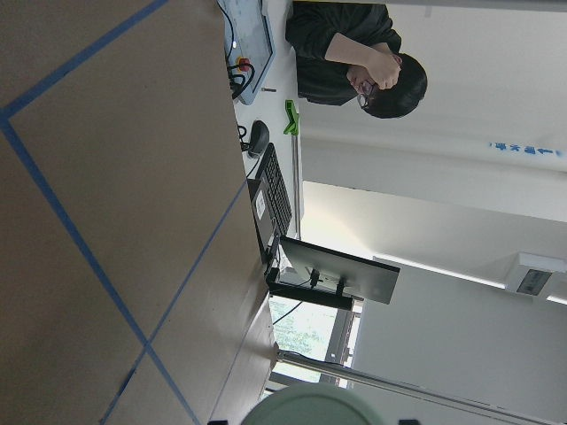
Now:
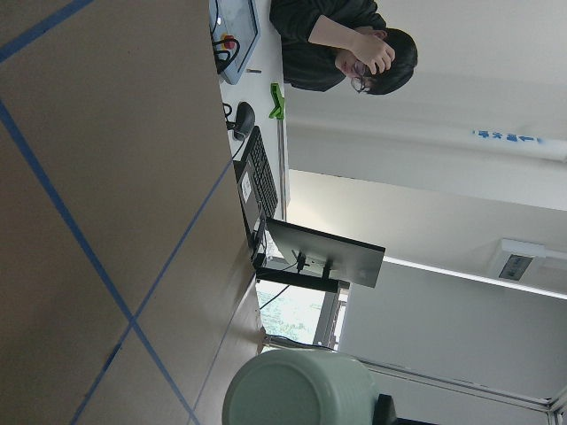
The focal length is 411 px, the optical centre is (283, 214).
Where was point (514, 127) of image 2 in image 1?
[532, 139]
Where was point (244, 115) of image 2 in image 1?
[259, 134]
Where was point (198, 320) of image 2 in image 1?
[212, 340]
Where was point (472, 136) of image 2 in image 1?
[489, 149]
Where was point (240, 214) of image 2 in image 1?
[254, 232]
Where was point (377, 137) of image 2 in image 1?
[392, 149]
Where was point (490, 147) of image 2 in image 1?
[507, 160]
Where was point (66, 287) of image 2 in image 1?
[83, 316]
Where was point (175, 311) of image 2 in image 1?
[189, 332]
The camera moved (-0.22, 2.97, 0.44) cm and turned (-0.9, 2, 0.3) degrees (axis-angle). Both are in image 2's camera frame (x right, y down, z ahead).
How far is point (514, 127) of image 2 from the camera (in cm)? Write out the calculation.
In image 1: (532, 139)
Lens distortion: small
With the camera's turn undone = (532, 139) rotated by (0.9, -2, -0.3) degrees = (513, 133)
Disparity in y = 133 − 127 = 6 px, too small to triangulate
Depth by eye ≈ 260.9 cm
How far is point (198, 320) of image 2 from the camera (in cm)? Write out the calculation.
In image 1: (212, 340)
Lens distortion: small
With the camera's turn undone = (212, 340) rotated by (0.9, -2, -0.3) degrees = (198, 334)
Disparity in y = 334 − 320 = 14 px
Pixels from centre = 334 − 214 = 120 px
Depth = (focal length × move down − pixels from centre × move ahead) ÷ disparity = (411 × 2.97 − 120 × 0.44) ÷ 14 = (1220.67 − 52.8) ÷ 14 = 1167.87 ÷ 14 = 83.4 cm
